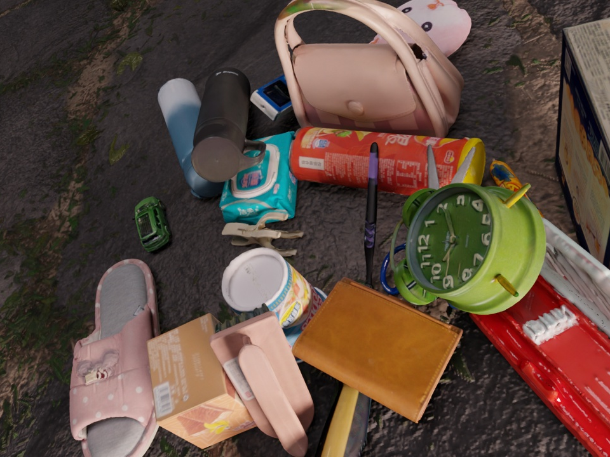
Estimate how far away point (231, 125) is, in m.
0.743
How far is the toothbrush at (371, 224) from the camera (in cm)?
62.4
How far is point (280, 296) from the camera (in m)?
0.556
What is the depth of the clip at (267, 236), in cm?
70.0
